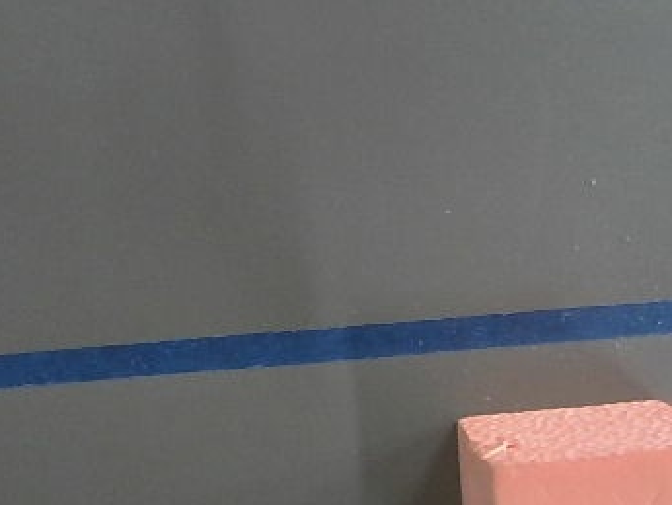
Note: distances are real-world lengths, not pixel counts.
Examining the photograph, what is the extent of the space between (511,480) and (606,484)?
0.071 ft

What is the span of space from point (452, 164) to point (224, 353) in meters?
0.086

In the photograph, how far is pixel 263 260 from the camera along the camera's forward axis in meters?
0.263

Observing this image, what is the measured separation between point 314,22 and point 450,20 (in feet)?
0.131

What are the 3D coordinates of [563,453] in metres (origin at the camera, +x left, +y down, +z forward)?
(-0.053, 0.047, 0.208)

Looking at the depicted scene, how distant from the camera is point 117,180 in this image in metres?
0.264

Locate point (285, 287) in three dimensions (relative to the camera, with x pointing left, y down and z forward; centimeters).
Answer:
(1.5, 1.0, 26.3)

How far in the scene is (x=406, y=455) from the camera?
262 mm

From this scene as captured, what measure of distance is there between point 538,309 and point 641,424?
0.045m

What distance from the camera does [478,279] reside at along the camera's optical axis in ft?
0.862

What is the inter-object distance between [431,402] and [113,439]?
3.63 inches

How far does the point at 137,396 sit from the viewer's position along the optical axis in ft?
0.862

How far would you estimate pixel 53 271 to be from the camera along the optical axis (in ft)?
0.865

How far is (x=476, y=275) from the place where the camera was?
263mm

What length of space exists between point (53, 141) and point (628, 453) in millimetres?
178

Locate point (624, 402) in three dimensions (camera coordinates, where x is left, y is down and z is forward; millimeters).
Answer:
(-84, 44, 261)

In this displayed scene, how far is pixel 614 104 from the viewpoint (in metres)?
0.263

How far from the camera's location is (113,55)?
265 mm
